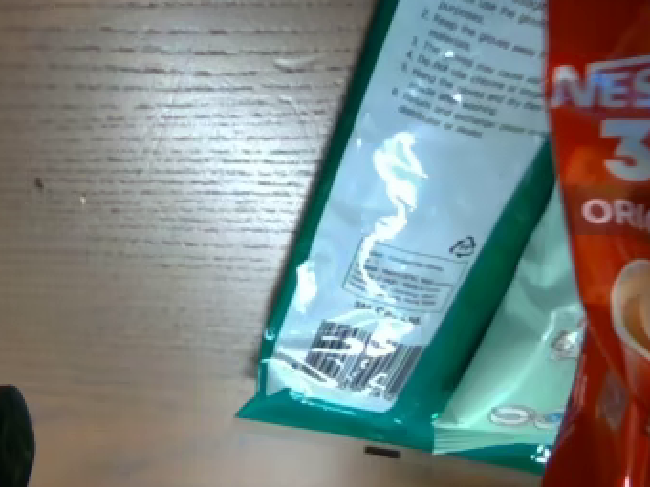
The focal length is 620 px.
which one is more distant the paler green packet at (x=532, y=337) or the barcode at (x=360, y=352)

barcode

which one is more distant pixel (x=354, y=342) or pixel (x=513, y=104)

pixel (x=354, y=342)

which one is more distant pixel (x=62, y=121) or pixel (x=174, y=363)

pixel (x=174, y=363)

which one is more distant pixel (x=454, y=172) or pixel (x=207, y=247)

pixel (x=207, y=247)

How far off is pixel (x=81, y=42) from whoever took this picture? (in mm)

165

